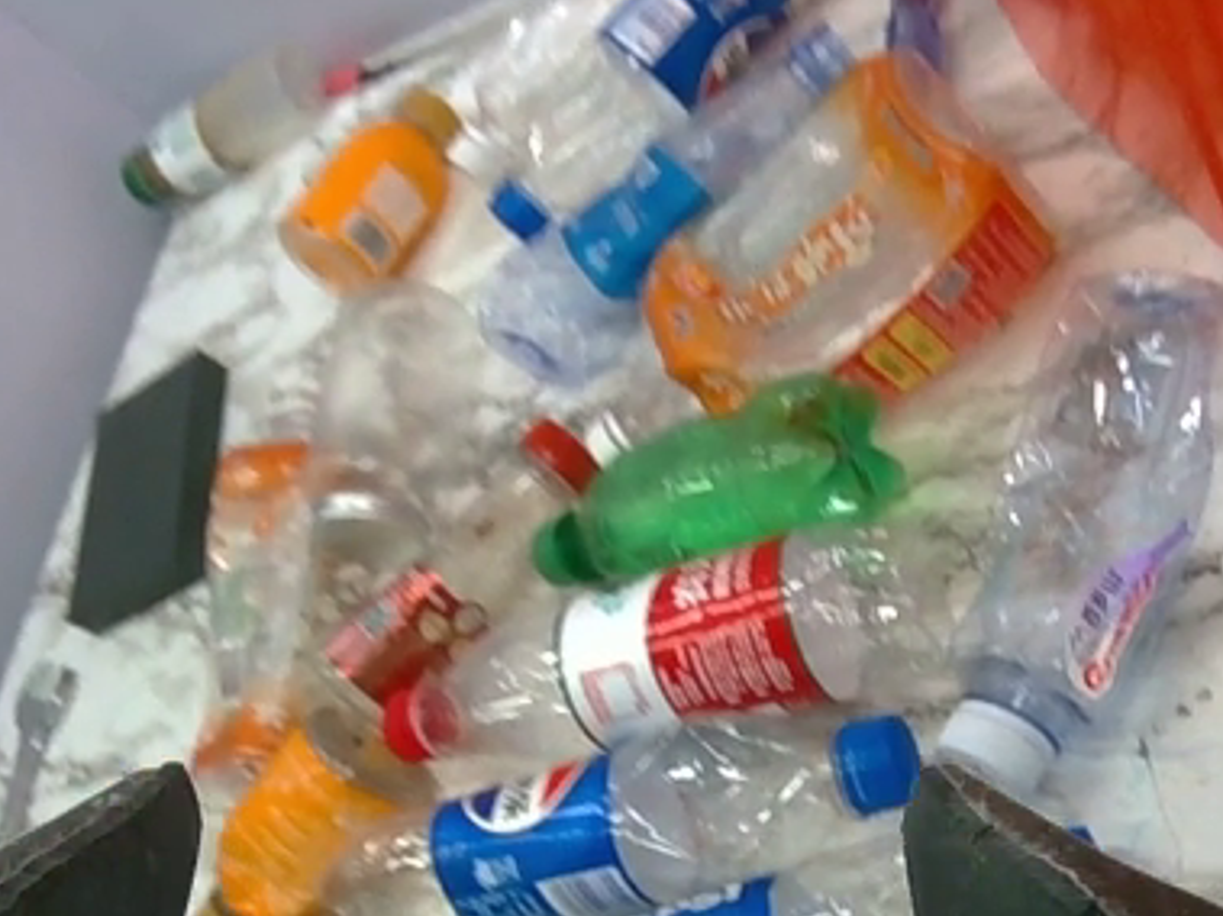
Operator: What's the physical length of the orange-labelled bottle near (359, 224)?
Robot: 12.2 centimetres
Operator: Can you estimate how wide the orange-labelled bottle near (359, 224) actually is?
Robot: 6.4 centimetres
Operator: Camera-wise, the orange-labelled bottle near (359, 224) or the green bottle near (717, 482), which is closer?
Robot: The green bottle
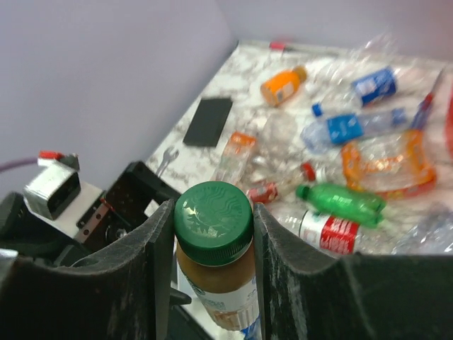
Operator: What's the physical length of the green-capped bottle near (335, 200)?
Robot: 15.4 centimetres
Operator: Can you estimate how wide the green cap near (213, 212) actually is?
Robot: 3.5 centimetres
Operator: Camera-wise, the green-capped bottle near (335, 200) or the wrench, which is closer?
Robot: The green-capped bottle
